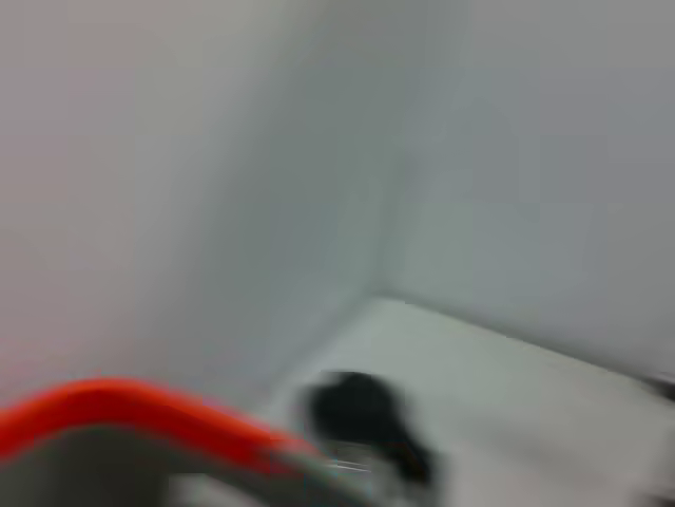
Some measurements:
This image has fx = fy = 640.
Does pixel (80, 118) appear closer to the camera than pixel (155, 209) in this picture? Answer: yes
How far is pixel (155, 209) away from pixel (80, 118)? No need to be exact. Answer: 0.09 meters
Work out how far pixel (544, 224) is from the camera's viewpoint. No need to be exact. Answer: 0.78 meters
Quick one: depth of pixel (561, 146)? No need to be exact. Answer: 0.74 meters
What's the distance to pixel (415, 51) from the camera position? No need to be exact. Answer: 0.70 meters
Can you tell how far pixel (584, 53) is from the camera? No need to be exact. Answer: 0.69 meters
